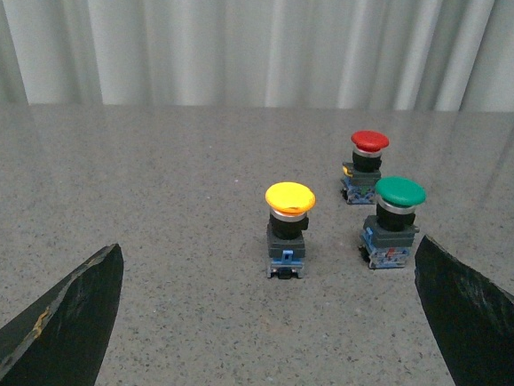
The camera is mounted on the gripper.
Looking at a transparency of this image from its reverse side, is the red button seen at (367, 140) to the left or right?
left

Trimming a strip off just one side edge, which side, right or left, would you crop to cut out the green button seen at (399, 190) but keep the yellow cap seen at (290, 198)?
right

Suppose an object were set at the exact midpoint of the green button seen at (399, 190) and the yellow cap seen at (290, 198). Would it show up right of the green button seen at (399, 190) in the image?
no

Which vertical rule-of-thirds line is the red button seen at (367, 140) nearer to: left or right?
right

